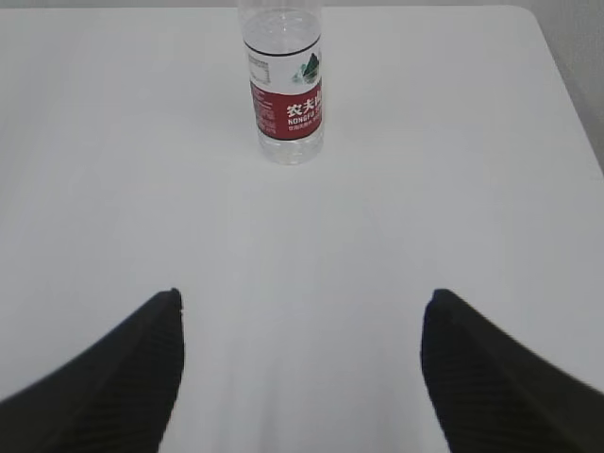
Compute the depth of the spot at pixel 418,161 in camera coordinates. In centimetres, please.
44.2
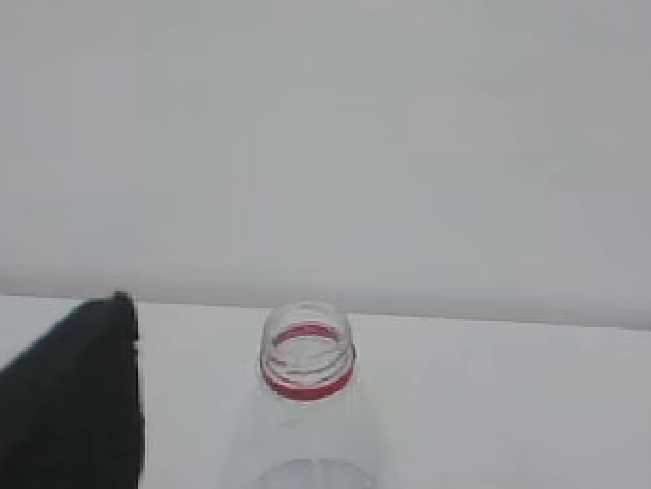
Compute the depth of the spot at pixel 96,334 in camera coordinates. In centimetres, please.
10.9
